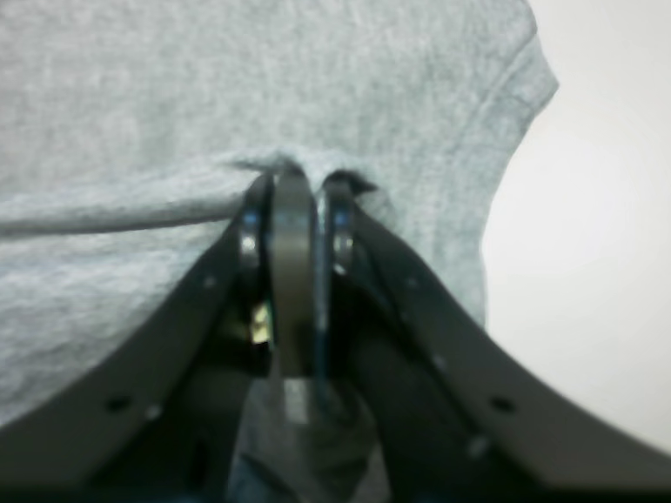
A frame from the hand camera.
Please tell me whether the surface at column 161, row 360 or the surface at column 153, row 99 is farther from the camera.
The surface at column 153, row 99
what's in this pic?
A close-up of dark gripper fingers pinching a fold of light grey fabric over a plain white surface.
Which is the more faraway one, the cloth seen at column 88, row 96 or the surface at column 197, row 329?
The cloth seen at column 88, row 96
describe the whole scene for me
A piece of soft grey fabric, possibly a garment, fills most of the view, with a plain white surface showing on the right. Dark gripper fingers come in from the bottom and meet at the middle, where the fabric is bunched into a fold. The fingers are blurry and there are darker, shadowed areas of fabric around them.
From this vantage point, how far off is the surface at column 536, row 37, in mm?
176 millimetres
